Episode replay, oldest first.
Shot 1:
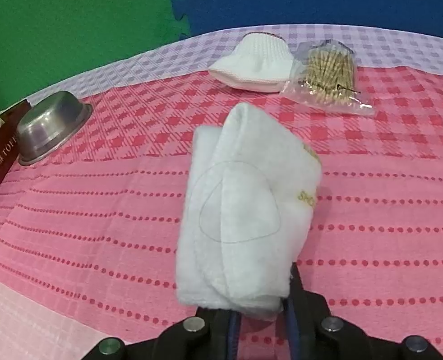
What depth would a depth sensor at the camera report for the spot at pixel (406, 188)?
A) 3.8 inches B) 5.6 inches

B

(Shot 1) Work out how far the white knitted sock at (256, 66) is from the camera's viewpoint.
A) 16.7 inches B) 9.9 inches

B

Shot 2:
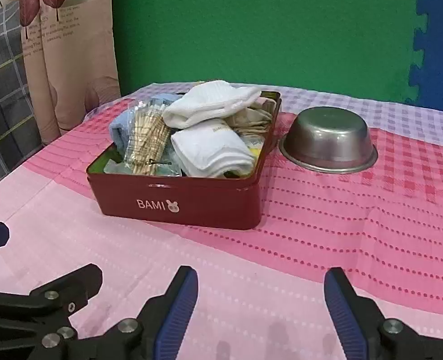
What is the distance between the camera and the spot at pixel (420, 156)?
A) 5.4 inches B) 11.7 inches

B

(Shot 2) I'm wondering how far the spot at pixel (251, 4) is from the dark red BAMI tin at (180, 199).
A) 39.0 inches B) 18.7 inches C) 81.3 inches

B

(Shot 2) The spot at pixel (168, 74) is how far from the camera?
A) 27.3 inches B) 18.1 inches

A

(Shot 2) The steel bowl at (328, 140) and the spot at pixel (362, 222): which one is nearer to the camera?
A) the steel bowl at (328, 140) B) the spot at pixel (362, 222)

B

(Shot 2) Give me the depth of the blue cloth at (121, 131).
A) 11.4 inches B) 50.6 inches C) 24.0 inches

A

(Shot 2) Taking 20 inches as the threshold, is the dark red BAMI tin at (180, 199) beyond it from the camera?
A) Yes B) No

B

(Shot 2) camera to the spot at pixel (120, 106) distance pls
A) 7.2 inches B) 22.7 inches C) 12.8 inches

B

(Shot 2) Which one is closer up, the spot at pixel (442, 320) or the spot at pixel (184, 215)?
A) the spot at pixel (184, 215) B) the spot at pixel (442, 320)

B

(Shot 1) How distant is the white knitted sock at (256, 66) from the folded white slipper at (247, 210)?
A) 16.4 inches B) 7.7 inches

B

